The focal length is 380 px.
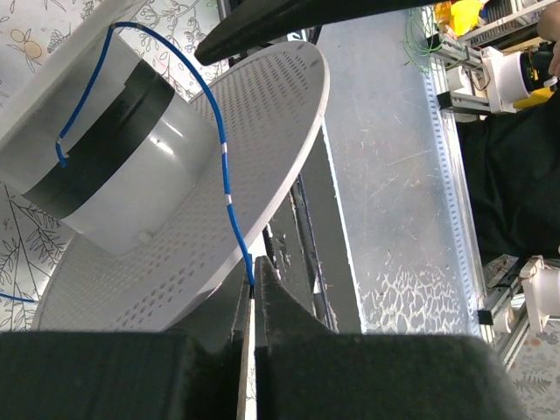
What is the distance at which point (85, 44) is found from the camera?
8.7 centimetres

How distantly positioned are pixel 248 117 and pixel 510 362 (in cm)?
88.9

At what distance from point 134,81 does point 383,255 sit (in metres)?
0.445

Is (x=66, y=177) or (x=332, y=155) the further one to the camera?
(x=332, y=155)

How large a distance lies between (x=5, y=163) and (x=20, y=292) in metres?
0.125

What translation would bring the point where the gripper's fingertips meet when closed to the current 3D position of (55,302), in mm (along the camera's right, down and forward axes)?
(-94, 23, 19)

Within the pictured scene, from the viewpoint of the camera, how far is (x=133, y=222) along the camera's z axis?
5.93 inches

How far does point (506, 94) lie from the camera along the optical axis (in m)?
0.924

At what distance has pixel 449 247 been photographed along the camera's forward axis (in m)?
0.695

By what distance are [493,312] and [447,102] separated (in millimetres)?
418

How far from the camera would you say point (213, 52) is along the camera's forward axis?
123 millimetres

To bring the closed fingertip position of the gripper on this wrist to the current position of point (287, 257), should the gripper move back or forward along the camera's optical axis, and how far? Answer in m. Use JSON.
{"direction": "forward", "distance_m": 0.244}

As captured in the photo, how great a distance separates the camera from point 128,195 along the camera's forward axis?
14.6 centimetres

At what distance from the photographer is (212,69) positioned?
353 millimetres

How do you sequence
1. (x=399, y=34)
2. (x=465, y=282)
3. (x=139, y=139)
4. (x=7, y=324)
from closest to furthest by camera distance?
(x=139, y=139) → (x=7, y=324) → (x=399, y=34) → (x=465, y=282)

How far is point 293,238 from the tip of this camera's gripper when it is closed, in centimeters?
25.6

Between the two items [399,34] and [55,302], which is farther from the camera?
[399,34]

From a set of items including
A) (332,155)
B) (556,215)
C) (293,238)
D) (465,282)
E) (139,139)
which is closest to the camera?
(139,139)

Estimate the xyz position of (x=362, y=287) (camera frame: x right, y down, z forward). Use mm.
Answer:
(103, 98, 480)

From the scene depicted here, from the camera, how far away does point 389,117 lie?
591 mm

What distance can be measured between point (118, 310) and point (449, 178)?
72.4 cm

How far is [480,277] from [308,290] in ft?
1.781

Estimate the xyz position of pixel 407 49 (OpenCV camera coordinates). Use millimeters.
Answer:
(222, -282, 673)

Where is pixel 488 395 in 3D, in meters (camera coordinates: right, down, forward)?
(0.017, 0.015, 0.031)

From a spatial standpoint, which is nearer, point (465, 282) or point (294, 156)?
point (294, 156)

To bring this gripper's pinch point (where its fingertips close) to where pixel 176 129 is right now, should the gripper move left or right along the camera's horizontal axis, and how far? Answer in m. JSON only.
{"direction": "left", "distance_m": 0.032}

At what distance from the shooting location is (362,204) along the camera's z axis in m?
0.503
